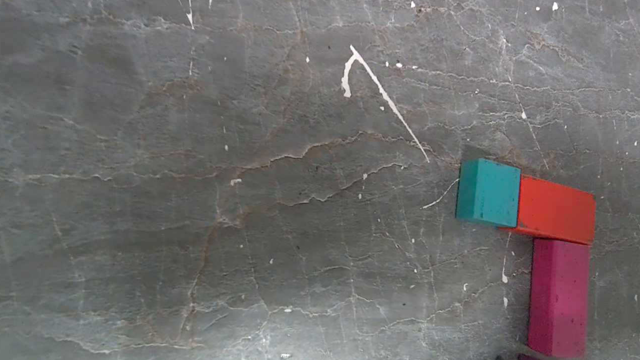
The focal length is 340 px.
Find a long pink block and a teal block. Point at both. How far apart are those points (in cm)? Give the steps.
Long pink block: pixel (560, 260), depth ≈ 19.1 cm
Teal block: pixel (487, 204), depth ≈ 17.6 cm
Gap across the image ≈ 5.7 cm
Depth gap = 19.1 - 17.6 = 1.5 cm
Distance = √(gap across the image² + depth gap²) = √(5.7² + 1.5²) = 5.9 cm
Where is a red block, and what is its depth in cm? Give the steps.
Pixel: (557, 208)
Edges: (548, 238), (562, 185)
Span in the image = √((562 - 548)² + (238 - 185)²) = 55 px
Physical span ≈ 3.1 cm
Depth = focal length · physical span / span in the image = 340 · 3.1 / 55 = 19.2 cm
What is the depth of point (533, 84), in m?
0.21
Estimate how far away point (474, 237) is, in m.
0.19
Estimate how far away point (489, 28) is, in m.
0.20
